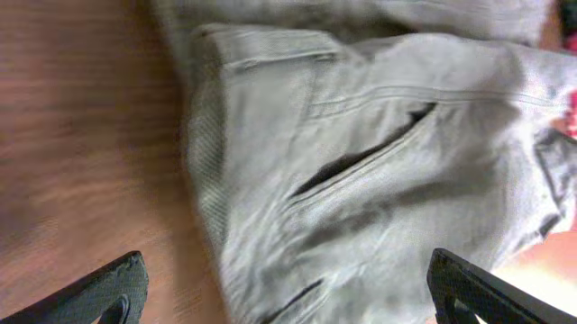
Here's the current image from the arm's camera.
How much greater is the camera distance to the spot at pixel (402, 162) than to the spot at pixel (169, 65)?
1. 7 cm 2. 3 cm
1

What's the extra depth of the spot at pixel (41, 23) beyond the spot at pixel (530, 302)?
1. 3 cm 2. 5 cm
2

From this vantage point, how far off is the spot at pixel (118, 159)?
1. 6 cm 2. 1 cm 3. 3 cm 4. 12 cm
4

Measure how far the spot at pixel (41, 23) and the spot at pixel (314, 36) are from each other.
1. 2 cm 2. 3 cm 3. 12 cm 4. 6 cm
3

